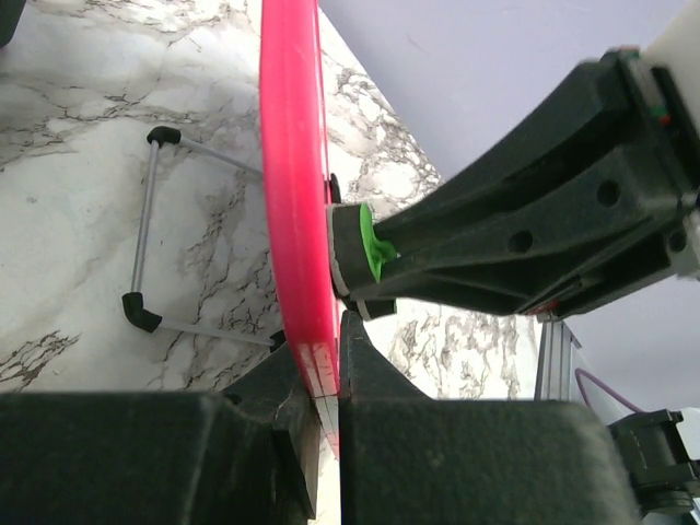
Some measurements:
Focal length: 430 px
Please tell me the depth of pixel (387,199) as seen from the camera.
Maybe 515 millimeters.
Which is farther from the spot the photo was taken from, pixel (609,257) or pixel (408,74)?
It would be pixel (408,74).
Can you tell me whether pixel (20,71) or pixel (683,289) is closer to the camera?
It looks like pixel (20,71) is nearer.
